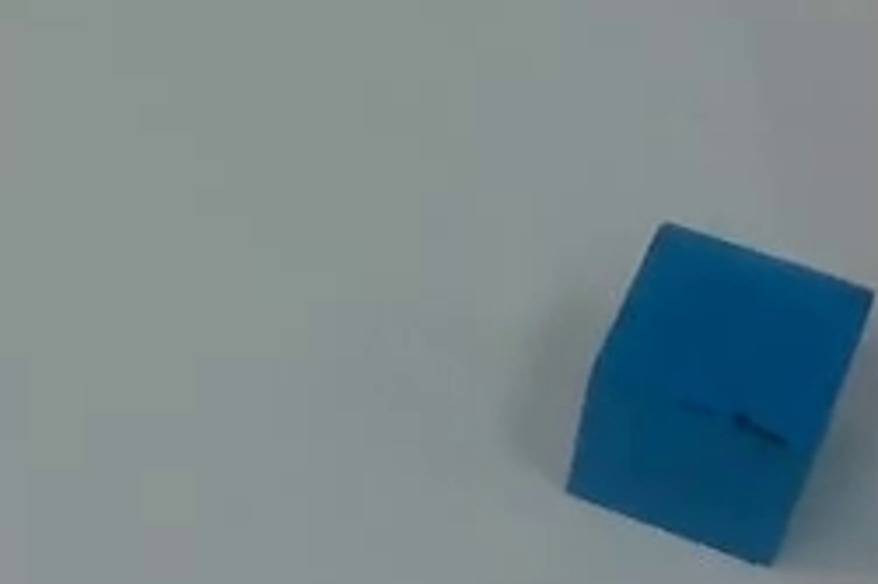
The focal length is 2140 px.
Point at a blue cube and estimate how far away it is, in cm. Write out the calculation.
Pixel: (729, 351)
Edge pixels: (662, 525), (763, 256)
Apparent size = √((763 - 662)² + (525 - 256)²) = 287 px
Physical size ≈ 6.4 cm
Depth = focal length × physical size / apparent size = 2140 × 6.4 / 287 = 47.7 cm
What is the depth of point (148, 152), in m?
0.560
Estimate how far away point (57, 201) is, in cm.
54.9
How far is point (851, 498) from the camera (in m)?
0.493
